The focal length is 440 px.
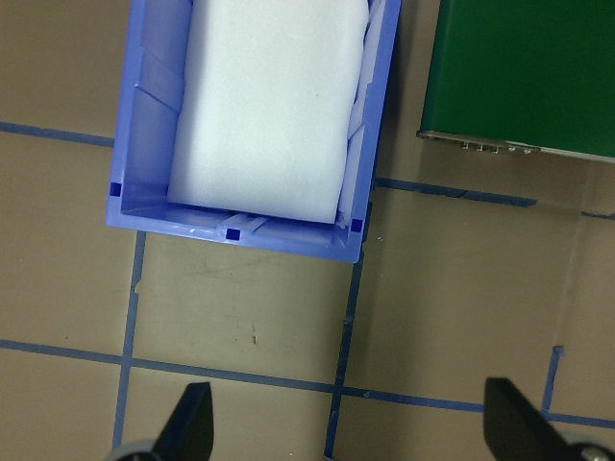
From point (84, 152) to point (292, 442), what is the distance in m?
0.40

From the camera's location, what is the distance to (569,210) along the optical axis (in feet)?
1.60

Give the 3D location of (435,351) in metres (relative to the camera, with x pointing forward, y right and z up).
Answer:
(0.501, 0.140, -0.136)

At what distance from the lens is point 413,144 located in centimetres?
48.0

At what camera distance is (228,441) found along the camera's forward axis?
51.0 centimetres

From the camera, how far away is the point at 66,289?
1.620 feet

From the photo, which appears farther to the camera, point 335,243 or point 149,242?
point 149,242

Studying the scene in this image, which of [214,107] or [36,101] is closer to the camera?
[214,107]

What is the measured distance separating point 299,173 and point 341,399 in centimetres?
26.0

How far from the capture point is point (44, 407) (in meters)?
0.51

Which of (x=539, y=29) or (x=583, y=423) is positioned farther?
(x=583, y=423)

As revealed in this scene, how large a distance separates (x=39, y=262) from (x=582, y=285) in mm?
603

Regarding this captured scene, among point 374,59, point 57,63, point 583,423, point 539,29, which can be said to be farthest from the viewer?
point 583,423

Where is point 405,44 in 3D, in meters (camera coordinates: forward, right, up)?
(0.472, 0.099, 0.198)

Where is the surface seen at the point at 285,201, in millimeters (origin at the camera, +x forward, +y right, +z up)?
(451, -26, 30)

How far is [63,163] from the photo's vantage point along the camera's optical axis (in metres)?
0.48

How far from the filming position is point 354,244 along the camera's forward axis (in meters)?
0.35

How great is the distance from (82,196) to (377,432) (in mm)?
423

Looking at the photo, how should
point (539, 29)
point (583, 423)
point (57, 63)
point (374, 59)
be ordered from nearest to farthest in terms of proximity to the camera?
point (374, 59)
point (539, 29)
point (57, 63)
point (583, 423)

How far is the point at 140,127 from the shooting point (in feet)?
1.19

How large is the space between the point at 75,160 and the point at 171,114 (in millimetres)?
139

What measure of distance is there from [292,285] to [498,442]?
1.218 feet

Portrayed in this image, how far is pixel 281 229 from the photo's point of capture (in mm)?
404
